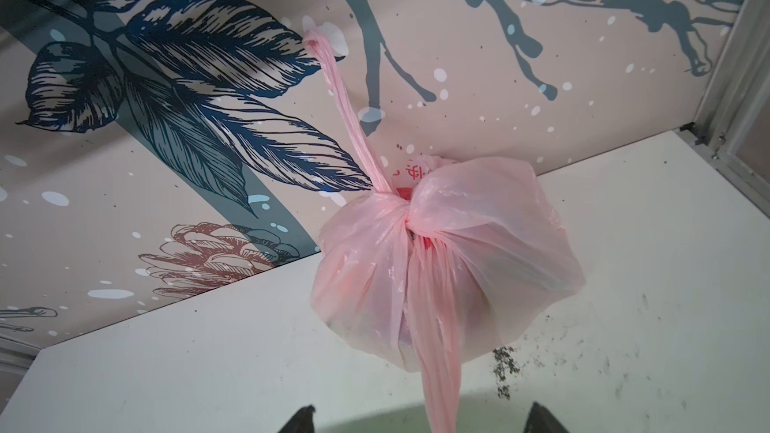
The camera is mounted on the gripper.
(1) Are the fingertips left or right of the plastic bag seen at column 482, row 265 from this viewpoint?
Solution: left
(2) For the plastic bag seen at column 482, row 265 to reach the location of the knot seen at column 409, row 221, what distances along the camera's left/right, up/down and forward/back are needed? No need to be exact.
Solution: 62mm left / 35mm up / 1mm forward
